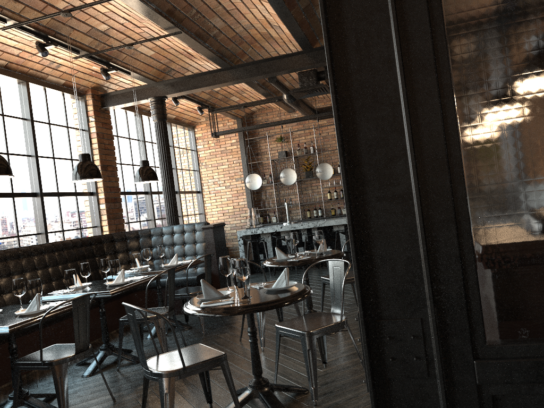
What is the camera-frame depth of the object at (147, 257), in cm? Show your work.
Edge pixels: (148, 247), (148, 270)
Physical size across the view ≈ 27.1 cm
Size in the image = 270 − 247 = 23 px
Focal length ≈ 470 px
Distance = focal length × physical size ÷ size in the image = 470 × 27.1 ÷ 23 = 553.8 cm
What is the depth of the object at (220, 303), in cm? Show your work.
Edge pixels: (200, 306), (235, 300)
Physical size across the view ≈ 22.4 cm
Size in the image = √((235 − 200)² + (306 − 300)²) = 36 px
Distance = focal length × physical size ÷ size in the image = 470 × 22.4 ÷ 36 = 292.4 cm
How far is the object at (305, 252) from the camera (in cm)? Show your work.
Edge pixels: (298, 253), (315, 251)
Physical size across the view ≈ 19.0 cm
Size in the image = √((315 − 298)² + (253 − 251)²) = 17 px
Distance = focal length × physical size ÷ size in the image = 470 × 19.0 ÷ 17 = 525.3 cm
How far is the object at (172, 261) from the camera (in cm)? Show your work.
Edge pixels: (163, 266), (177, 253)
Physical size across the view ≈ 22.8 cm
Size in the image = √((177 − 163)² + (266 − 253)²) = 19 px
Distance = focal length × physical size ÷ size in the image = 470 × 22.8 ÷ 19 = 564.0 cm
